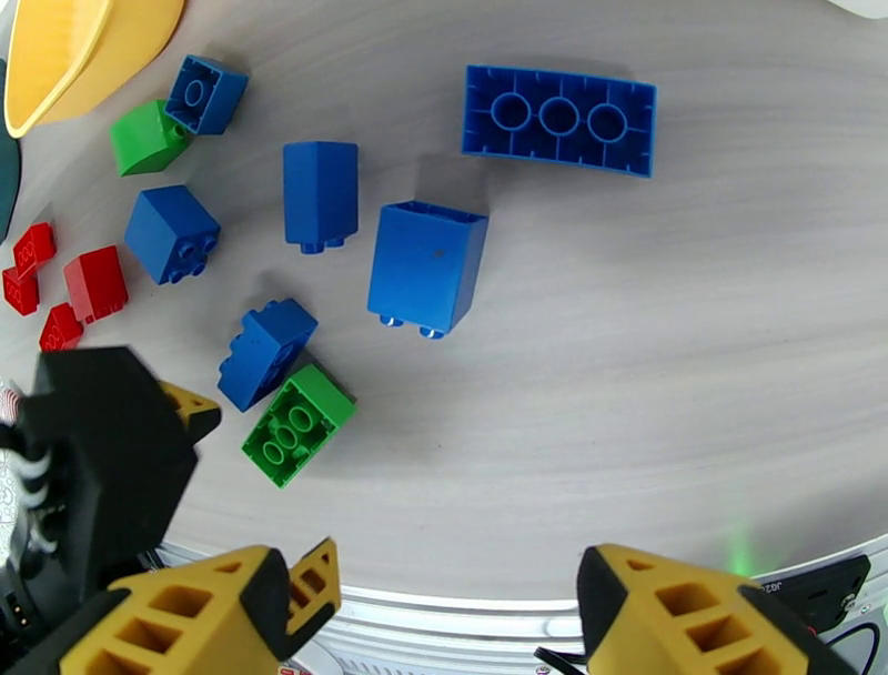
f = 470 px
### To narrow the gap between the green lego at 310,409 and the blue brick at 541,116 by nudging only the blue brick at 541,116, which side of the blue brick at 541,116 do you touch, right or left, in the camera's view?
Right.

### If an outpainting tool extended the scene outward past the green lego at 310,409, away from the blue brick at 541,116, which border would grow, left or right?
Left.

